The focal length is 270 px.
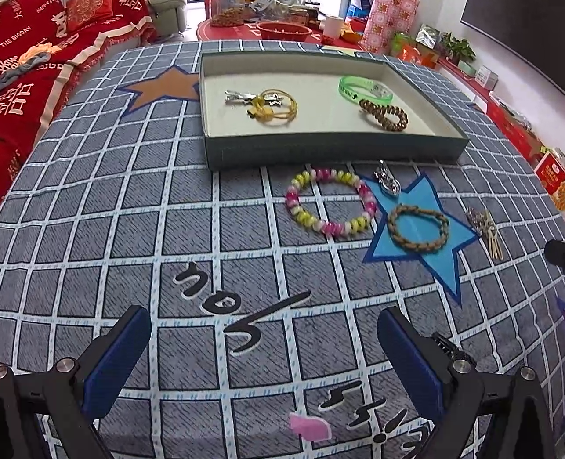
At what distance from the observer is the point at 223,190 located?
0.668ft

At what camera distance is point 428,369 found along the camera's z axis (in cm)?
6.7

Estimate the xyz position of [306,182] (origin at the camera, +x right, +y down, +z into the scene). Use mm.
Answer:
(19, -37, 212)

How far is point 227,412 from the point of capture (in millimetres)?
117

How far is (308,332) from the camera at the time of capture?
0.488 ft

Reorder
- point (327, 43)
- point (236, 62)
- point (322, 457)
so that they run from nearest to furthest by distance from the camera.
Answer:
point (322, 457) < point (236, 62) < point (327, 43)

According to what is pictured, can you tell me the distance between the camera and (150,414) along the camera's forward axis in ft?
0.353

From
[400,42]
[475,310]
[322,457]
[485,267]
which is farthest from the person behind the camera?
[400,42]

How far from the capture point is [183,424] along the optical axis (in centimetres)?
10.8

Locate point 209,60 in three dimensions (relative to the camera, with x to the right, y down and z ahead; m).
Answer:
(-0.094, -0.228, 0.305)

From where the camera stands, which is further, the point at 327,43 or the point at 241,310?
the point at 327,43

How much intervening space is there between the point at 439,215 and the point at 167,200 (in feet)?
0.735

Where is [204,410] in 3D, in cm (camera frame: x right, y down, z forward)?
(-3.9, 9.5, 11.5)

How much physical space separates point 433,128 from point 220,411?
1.243ft

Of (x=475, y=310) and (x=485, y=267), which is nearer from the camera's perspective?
(x=475, y=310)

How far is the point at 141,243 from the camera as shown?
168mm

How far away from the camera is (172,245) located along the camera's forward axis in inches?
6.73

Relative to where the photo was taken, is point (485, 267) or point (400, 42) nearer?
point (485, 267)

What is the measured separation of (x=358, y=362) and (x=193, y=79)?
1.223ft

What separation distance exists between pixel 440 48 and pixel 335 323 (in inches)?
110.08

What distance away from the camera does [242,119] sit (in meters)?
0.257

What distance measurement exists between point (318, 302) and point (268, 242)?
0.052m

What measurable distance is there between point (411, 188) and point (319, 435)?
214 millimetres
